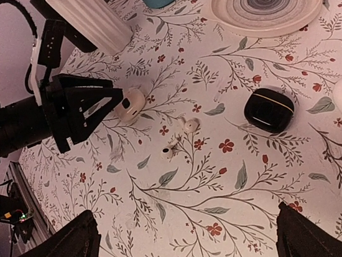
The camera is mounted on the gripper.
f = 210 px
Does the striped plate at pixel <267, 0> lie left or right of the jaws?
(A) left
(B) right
B
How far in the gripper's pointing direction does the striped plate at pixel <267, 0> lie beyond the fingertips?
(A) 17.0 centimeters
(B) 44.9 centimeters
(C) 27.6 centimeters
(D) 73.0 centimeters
C
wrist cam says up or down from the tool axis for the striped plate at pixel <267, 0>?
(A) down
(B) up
B
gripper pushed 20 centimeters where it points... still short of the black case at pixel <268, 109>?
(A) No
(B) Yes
A
